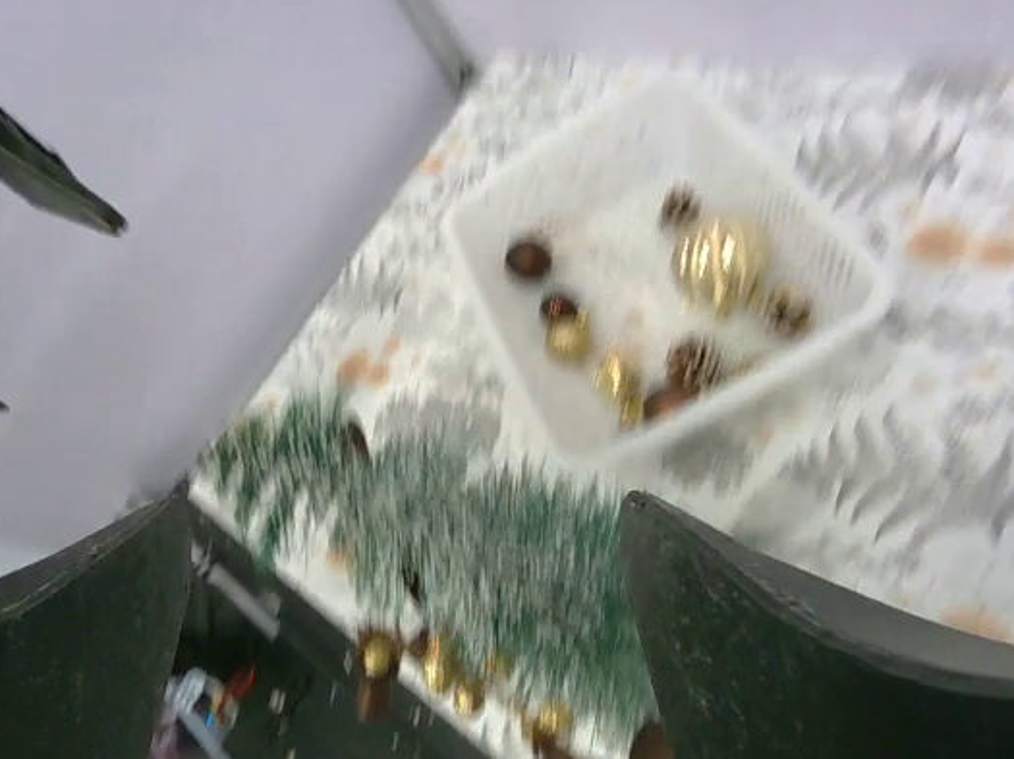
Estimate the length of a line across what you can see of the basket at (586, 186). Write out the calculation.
Physical size ≈ 25.8 cm
Edges: (498, 355), (809, 190)
Size in the image = √((809 − 498)² + (355 − 190)²) = 352 px
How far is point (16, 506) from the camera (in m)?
0.88
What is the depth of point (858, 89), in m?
0.69
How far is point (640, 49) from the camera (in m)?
0.85
